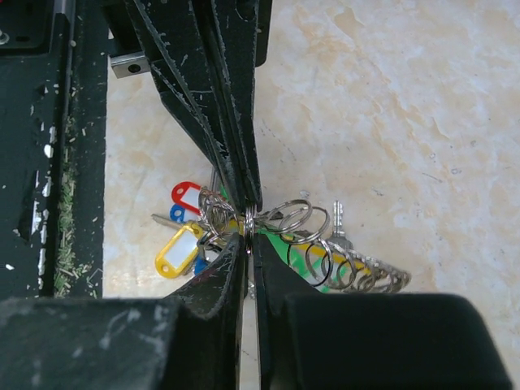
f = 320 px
Question: If a banner gradually covered the image from the bottom up, which of the yellow tag at 177,255 or the red-tagged key at 184,192 would be hidden first?
Answer: The yellow tag

Question: If a hook dragged the yellow tag at 177,255 horizontally until it lined up with the picture's centre, would it move left or right?
Answer: Right

